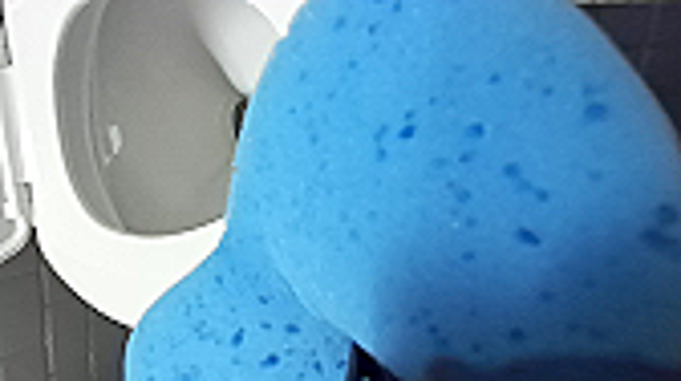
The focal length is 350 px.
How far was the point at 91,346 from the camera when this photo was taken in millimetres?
814

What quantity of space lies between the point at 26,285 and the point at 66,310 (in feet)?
0.341

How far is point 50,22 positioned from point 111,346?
78.9 centimetres

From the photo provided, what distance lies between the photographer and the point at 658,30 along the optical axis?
41.9 cm

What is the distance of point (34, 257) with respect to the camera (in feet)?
2.268

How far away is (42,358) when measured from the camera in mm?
732

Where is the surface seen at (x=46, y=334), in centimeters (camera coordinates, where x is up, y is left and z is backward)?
(-29.3, 59.2, -73.2)

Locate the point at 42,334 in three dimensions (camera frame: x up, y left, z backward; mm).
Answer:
(-291, 596, -726)

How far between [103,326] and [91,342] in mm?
40

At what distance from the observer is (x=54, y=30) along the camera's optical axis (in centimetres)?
34.2

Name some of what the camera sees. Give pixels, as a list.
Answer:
- sponge [456, 184]

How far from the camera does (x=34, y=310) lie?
706mm

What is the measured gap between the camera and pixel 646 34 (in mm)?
425

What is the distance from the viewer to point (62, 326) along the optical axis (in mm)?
756
